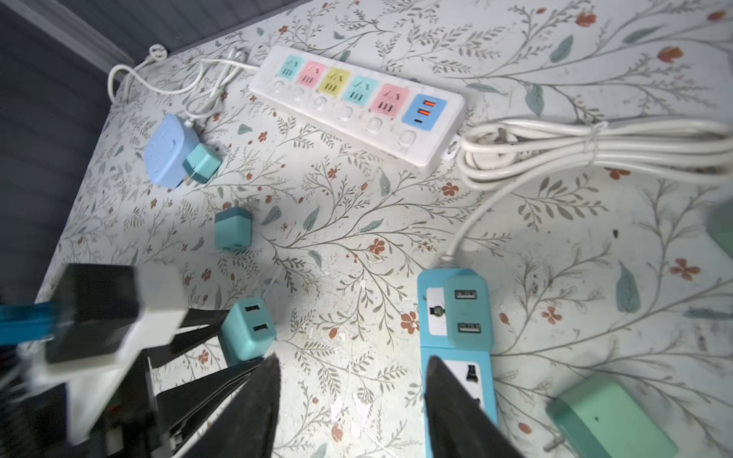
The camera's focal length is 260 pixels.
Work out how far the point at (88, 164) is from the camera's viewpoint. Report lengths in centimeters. 61.2 centimeters
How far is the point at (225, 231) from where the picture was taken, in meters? 0.323 meters
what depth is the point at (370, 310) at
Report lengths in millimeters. 254 millimeters
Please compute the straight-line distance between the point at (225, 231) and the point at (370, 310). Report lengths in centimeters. 20.2 centimeters
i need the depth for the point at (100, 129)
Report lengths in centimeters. 63.3 centimeters
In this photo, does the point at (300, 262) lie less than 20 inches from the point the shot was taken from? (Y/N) Y
